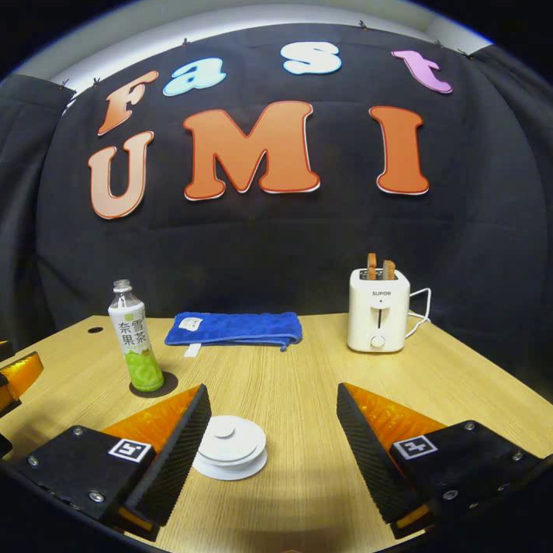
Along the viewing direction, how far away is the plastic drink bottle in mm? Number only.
317
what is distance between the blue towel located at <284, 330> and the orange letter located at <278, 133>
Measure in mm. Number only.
600
